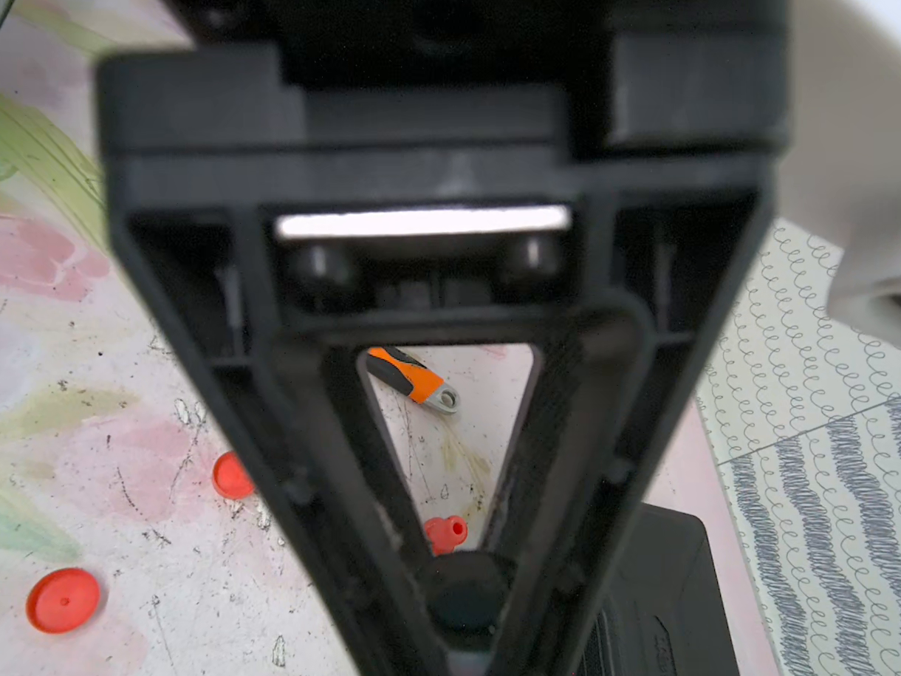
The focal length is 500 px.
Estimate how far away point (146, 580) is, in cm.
25.3
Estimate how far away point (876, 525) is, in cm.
48.9
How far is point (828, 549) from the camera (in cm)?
52.0
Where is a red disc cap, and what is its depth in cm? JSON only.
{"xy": [66, 595], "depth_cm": 23.3}
